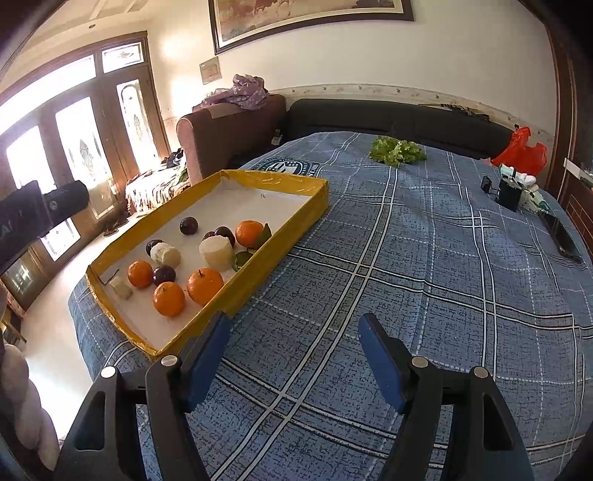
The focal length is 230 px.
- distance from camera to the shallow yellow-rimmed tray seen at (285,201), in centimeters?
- 36.6 centimeters
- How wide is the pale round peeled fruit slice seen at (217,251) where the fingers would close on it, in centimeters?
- 3.4 centimeters
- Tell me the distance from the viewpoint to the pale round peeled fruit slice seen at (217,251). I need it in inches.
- 9.2 inches
